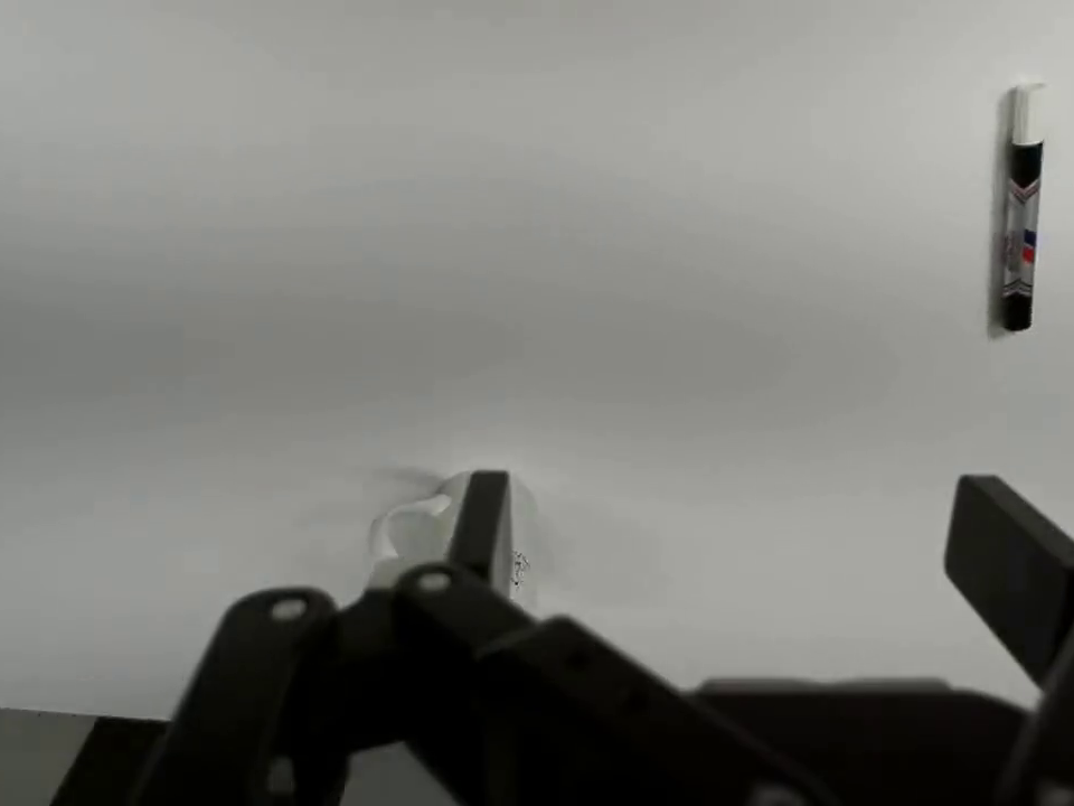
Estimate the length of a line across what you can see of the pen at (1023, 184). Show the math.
Actual size ~ 14.4 cm
Endpoints: (1014, 330), (1030, 84)
Size in pixels = sqrt((1030 - 1014)**2 + (330 - 84)**2) = 247 px
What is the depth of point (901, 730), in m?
0.090
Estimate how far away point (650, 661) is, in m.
0.693
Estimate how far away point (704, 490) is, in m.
0.584
